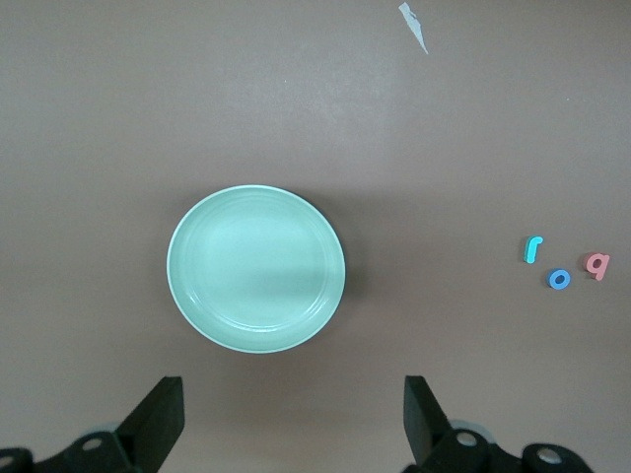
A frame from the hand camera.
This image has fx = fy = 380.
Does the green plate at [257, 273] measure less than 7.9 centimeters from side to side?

No.

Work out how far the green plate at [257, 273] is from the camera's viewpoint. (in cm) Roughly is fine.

45 centimeters.

